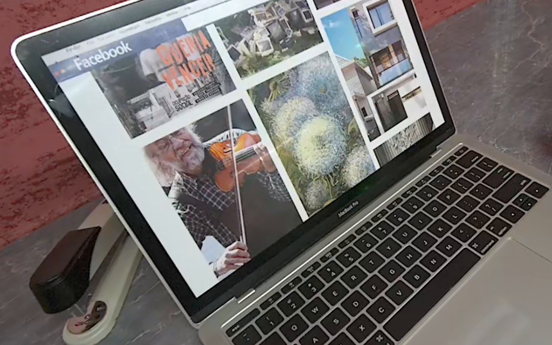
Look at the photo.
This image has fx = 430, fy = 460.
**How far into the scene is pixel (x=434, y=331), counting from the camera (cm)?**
Approximately 28.2 cm.

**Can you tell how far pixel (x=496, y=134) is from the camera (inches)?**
16.8 in from the camera.

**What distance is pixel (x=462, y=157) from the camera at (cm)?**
The camera is 40.3 cm from pixel (x=462, y=157).

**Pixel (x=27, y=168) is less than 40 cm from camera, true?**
no

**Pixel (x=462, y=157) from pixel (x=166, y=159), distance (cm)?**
It comes to 26.3 cm.

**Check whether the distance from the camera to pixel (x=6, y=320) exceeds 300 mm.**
yes

